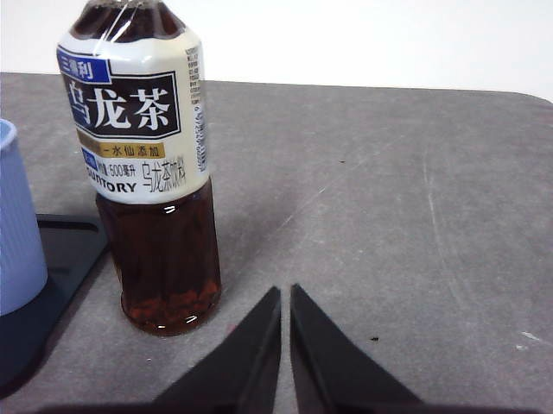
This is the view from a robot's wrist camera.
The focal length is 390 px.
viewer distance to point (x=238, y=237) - 332 mm
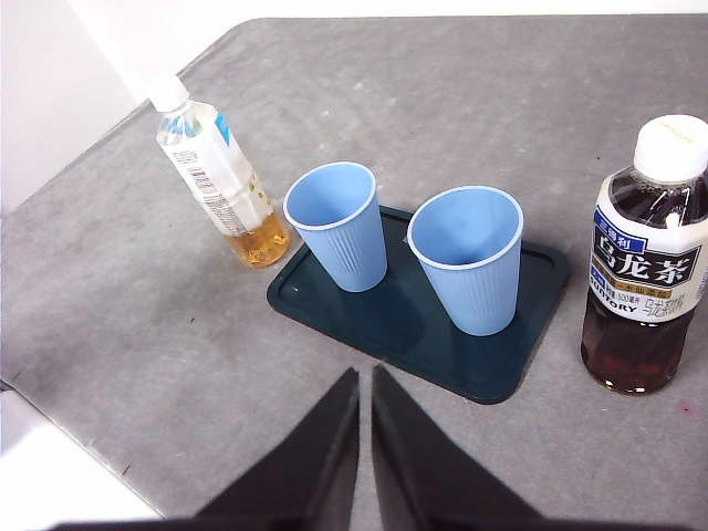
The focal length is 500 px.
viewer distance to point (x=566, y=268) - 443 mm
